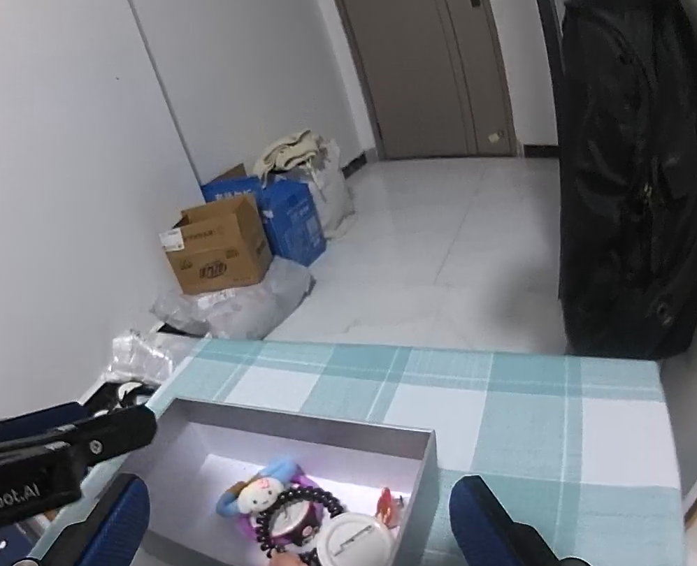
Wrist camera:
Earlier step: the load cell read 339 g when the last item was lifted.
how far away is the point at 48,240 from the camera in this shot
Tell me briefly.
The depth is 91.1 cm.
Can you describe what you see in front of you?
A table with a checked cloth stands in the foreground, and on it is an open grey box holding a beaded bracelet, a round white item and a few other small colourful things. Behind it is a room with a shiny pale floor, where cardboard boxes and plastic bags are piled against the left wall. There's a closed door at the far end and a tall black fabric item on the right.
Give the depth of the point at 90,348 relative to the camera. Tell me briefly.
Approximately 102.4 cm.
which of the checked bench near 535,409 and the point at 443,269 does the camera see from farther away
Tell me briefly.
The point at 443,269, it's more distant.
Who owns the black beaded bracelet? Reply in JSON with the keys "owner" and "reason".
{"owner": null, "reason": "The photo doesn't show who the bracelet belongs to."}
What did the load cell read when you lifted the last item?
It read 339 g.
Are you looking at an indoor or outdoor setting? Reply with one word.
Indoor
